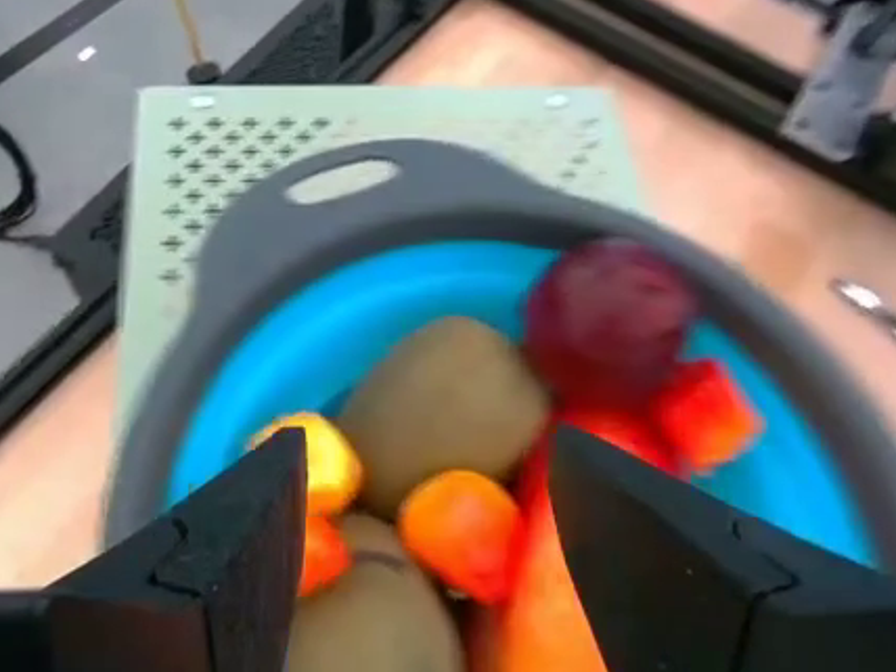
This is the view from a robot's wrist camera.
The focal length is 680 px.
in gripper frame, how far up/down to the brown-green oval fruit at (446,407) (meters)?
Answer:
Down: 0.030 meters.
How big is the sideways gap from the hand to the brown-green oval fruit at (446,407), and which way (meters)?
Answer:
Right: 0.014 meters.
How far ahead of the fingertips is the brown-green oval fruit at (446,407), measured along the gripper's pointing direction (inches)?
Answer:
3.0 inches.
